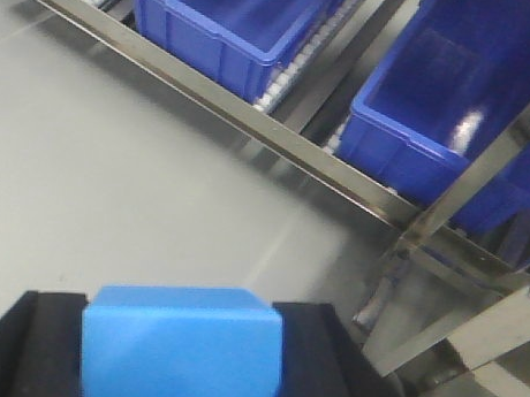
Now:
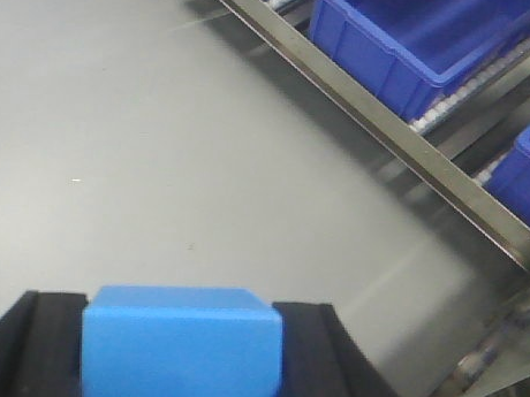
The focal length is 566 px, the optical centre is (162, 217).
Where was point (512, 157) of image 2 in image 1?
[352, 122]
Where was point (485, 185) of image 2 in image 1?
[336, 152]
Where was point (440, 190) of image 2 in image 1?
[297, 163]
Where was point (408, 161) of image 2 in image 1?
[262, 140]
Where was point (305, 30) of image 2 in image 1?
[133, 24]
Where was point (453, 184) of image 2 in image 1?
[307, 156]
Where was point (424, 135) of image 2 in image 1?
[270, 112]
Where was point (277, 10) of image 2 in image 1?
[100, 7]
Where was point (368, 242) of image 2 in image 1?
[242, 227]
